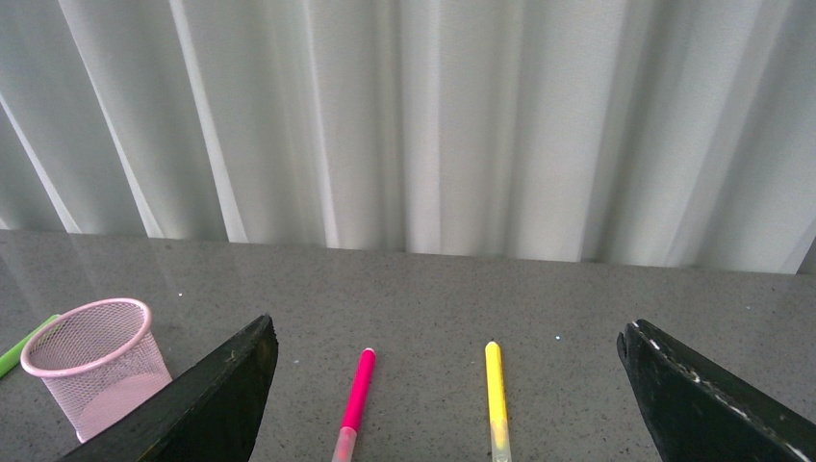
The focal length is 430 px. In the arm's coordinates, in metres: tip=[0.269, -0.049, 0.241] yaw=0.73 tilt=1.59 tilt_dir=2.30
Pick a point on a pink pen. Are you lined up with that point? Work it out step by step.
Pink pen: pixel (352, 416)
Spot straight below the gripper: below the picture
Error right in the picture ≈ -0.077 m
Error up in the picture ≈ 0.203 m
Picture right, in the arm's axes = (cos(yaw), sin(yaw)) = (cos(0.73), sin(0.73)) = (0.745, 0.667)
Picture up, in the arm's axes = (-sin(yaw), cos(yaw)) = (-0.667, 0.745)
Move = error right × picture right + error up × picture up = -0.077 × (0.745, 0.667) + 0.203 × (-0.667, 0.745) = (-0.193, 0.100) m
Goal = tip + move = (0.269, -0.049) + (-0.193, 0.100) = (0.076, 0.051) m
Distance to move = √((-0.193)² + 0.100²) = 0.217 m
Lined up (within 0.02 m)? 0.217 ≥ 0.02, so no
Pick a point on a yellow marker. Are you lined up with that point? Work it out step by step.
Yellow marker: pixel (499, 435)
Spot straight below the gripper: below the picture
Error right in the picture ≈ 0.063 m
Error up in the picture ≈ 0.187 m
Picture right, in the arm's axes = (cos(yaw), sin(yaw)) = (cos(0.73), sin(0.73)) = (0.745, 0.667)
Picture up, in the arm's axes = (-sin(yaw), cos(yaw)) = (-0.667, 0.745)
Move = error right × picture right + error up × picture up = 0.063 × (0.745, 0.667) + 0.187 × (-0.667, 0.745) = (-0.078, 0.181) m
Goal = tip + move = (0.269, -0.049) + (-0.078, 0.181) = (0.191, 0.132) m
Distance to move = √((-0.078)² + 0.181²) = 0.197 m
Lined up (within 0.02 m)? 0.197 ≥ 0.02, so no
